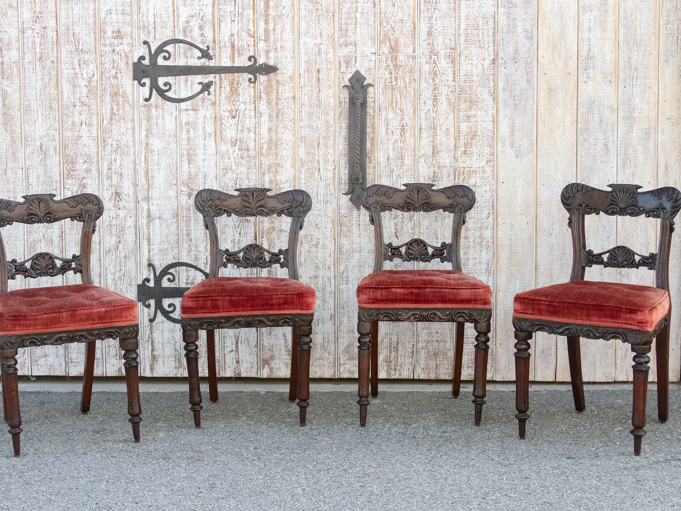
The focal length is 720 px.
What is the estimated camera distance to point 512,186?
3024mm

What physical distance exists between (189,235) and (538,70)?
161 cm

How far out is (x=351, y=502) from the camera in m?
1.91

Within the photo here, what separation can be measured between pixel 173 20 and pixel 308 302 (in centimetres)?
139

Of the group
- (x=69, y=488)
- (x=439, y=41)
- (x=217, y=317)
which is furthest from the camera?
(x=439, y=41)

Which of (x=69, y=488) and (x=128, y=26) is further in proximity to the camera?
(x=128, y=26)

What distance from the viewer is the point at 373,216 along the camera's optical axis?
2810 millimetres

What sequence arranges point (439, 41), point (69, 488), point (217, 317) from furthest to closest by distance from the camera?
point (439, 41) > point (217, 317) > point (69, 488)

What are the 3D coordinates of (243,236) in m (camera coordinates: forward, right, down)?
(3.06, -0.41, -0.08)

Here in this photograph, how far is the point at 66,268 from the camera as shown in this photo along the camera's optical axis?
2.63 m

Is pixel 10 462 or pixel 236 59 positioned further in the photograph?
pixel 236 59

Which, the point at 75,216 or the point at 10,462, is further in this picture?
the point at 75,216

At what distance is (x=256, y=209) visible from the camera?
279cm

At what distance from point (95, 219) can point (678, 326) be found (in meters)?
2.39

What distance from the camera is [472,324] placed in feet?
10.3

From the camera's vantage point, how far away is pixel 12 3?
3.00m

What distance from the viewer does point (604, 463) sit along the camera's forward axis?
86.4 inches

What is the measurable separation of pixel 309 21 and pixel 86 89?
98 centimetres

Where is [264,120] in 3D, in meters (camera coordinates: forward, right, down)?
(3.04, -0.32, -0.57)

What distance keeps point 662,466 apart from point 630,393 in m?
0.81

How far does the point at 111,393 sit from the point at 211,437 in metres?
0.75

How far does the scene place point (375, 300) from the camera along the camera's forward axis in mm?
2475

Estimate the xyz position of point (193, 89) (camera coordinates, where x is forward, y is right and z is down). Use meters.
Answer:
(3.04, -0.62, -0.70)
